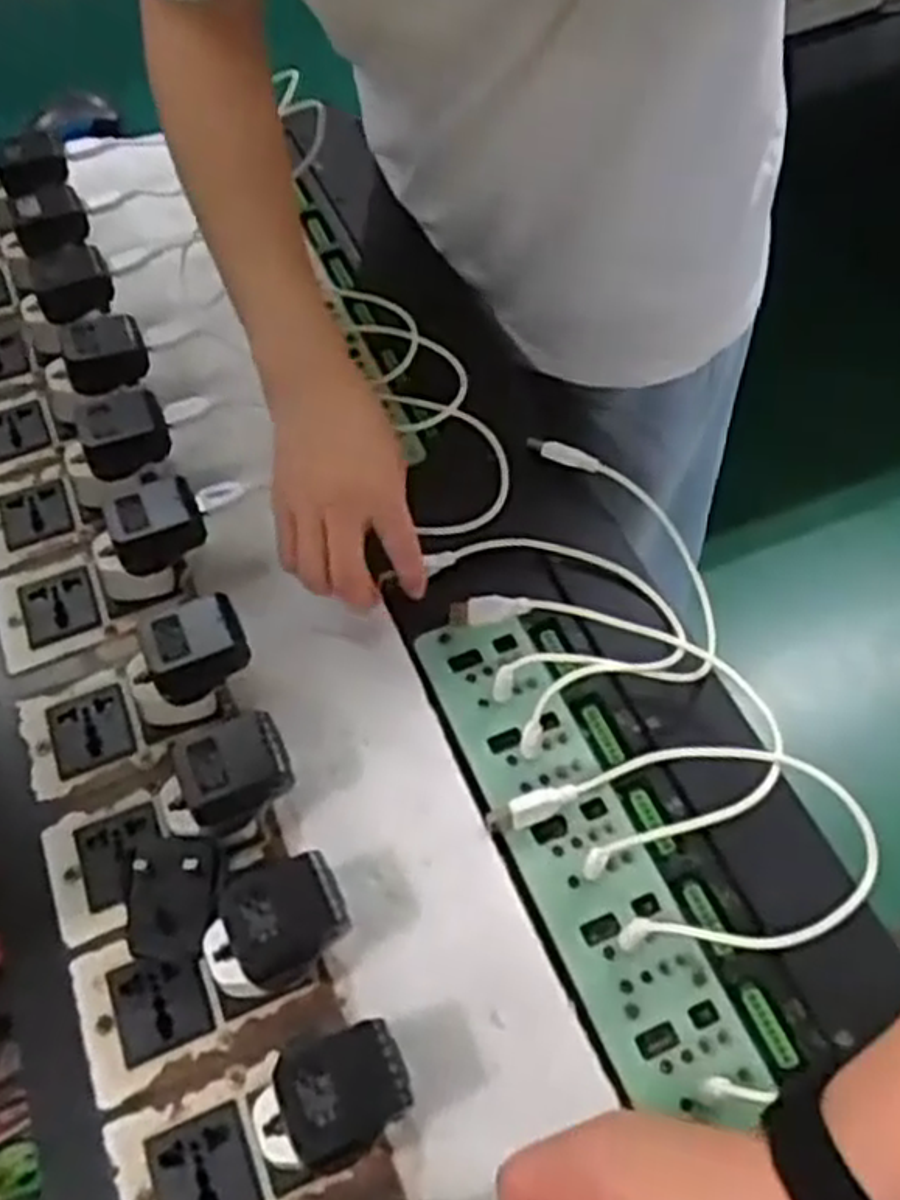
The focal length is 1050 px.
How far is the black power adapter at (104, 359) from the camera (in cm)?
65.3
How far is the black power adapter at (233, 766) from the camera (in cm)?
48.3
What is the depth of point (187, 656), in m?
0.509
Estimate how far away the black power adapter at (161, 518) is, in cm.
57.8
